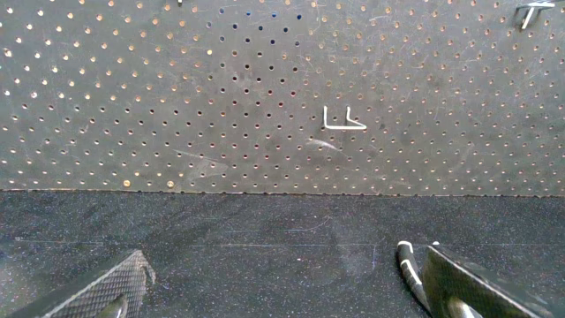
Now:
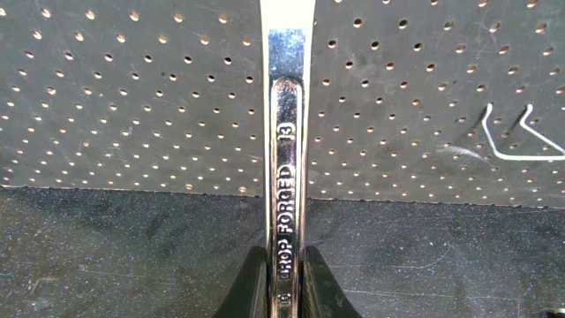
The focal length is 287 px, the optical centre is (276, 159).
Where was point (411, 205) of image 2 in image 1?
[303, 196]
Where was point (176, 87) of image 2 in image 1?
[125, 93]
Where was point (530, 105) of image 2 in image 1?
[348, 107]
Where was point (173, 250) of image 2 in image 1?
[105, 225]
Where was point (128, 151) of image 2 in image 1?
[81, 148]
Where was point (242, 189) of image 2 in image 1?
[170, 183]
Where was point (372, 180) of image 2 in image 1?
[268, 172]
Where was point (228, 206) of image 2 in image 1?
[157, 198]
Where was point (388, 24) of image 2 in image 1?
[251, 54]
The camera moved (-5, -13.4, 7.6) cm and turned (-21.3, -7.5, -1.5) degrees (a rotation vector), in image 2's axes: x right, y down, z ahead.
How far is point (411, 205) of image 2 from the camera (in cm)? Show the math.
In image 1: (303, 196)
Lens distortion: small
Without the rotation = (303, 196) rotated by (21.3, 7.5, 1.5) degrees = (343, 88)
Shift in y = 88 - 205 = -117 px
Pixels from centre = 88 - 159 = -71 px
Depth = (focal length × move down - pixels from centre × move ahead) / shift = (287 × (-13.4) - (-71) × 7.6) / (-117) = (-3845.8 - (-539.6)) / (-117) = -3306.2 / (-117) = 28.3 cm
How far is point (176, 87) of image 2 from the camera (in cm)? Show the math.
In image 1: (125, 93)
Lens distortion: small
Without the rotation = (125, 93) rotated by (21.3, 7.5, 1.5) degrees = (153, -32)
Shift in y = -32 - 87 = -119 px
Pixels from centre = -32 - 159 = -191 px
Depth = (focal length × move down - pixels from centre × move ahead) / shift = (287 × (-13.4) - (-191) × 7.6) / (-119) = (-3845.8 - (-1451.6)) / (-119) = -2394.2 / (-119) = 20.1 cm
